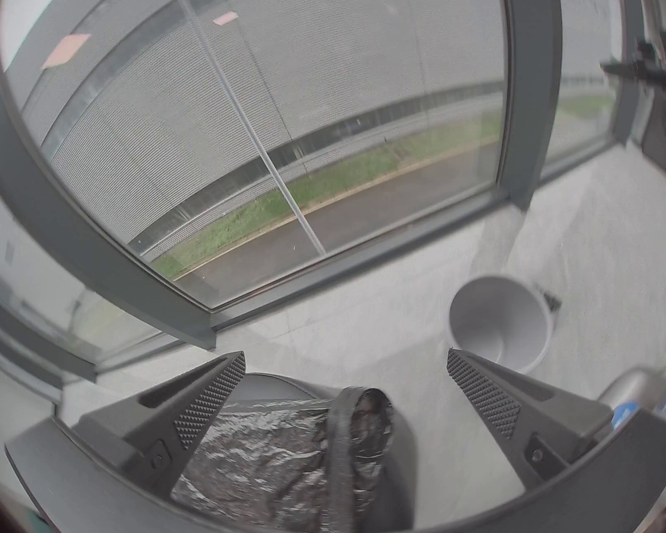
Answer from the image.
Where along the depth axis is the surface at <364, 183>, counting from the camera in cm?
Approx. 63 cm.
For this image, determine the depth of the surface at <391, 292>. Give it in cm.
Approx. 69 cm.
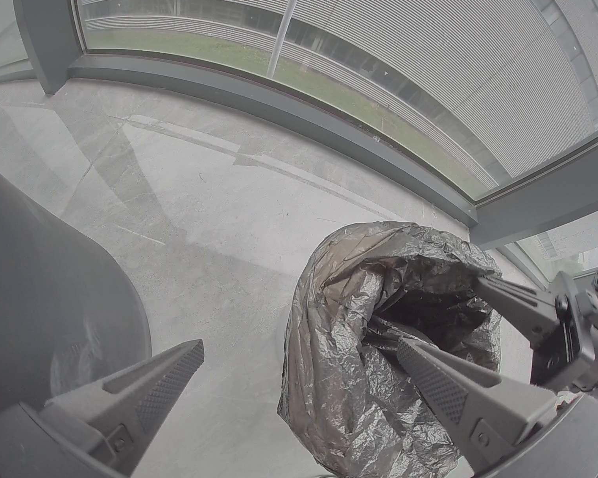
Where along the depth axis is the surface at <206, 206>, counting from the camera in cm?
Approx. 32 cm.
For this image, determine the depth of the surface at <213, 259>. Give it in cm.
Approx. 31 cm.
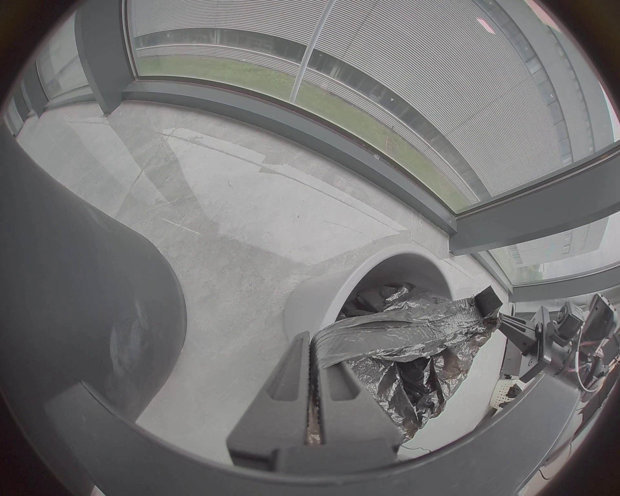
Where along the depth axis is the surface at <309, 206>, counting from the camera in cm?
Approx. 38 cm.
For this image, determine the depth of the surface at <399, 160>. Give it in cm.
Approx. 46 cm.
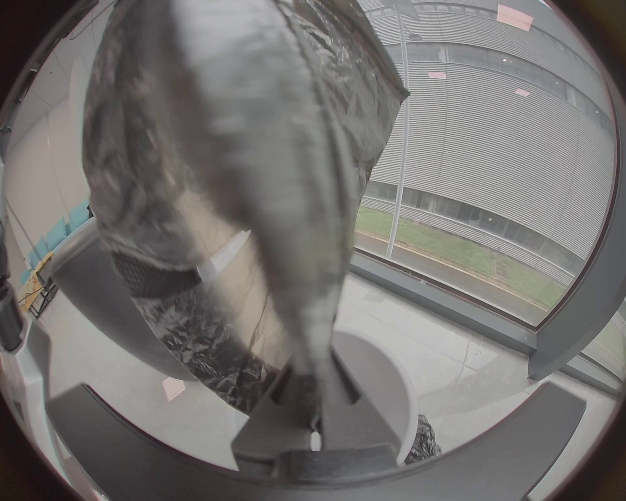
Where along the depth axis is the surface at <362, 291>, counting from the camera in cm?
Approx. 54 cm.
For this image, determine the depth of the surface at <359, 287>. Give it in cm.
Approx. 55 cm.
